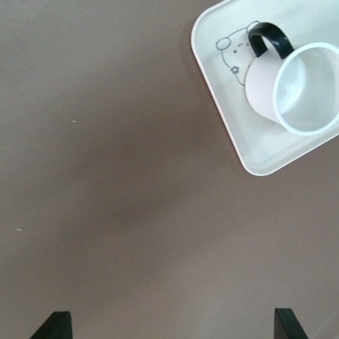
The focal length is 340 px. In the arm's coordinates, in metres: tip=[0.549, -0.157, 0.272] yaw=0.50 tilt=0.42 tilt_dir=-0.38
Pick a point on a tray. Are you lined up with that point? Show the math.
Tray: pixel (255, 153)
Where the gripper would land: (122, 152)
Offset right in the image ≈ 0.173 m
Offset up in the image ≈ -0.021 m
Image right, in the arm's axes = (cos(yaw), sin(yaw)) = (cos(0.50), sin(0.50)) = (0.878, 0.479)
Image up, in the arm's axes = (-sin(yaw), cos(yaw)) = (-0.479, 0.878)
Move = offset right × image right + offset up × image up = 0.173 × (0.878, 0.479) + (-0.021) × (-0.479, 0.878) = (0.162, 0.064) m
New position = tip + move = (0.549, -0.157) + (0.162, 0.064) = (0.711, -0.093) m
Length of the move = √(0.162² + 0.064²) = 0.174 m
Lined up (within 0.02 m)? 0.174 ≥ 0.02, so no
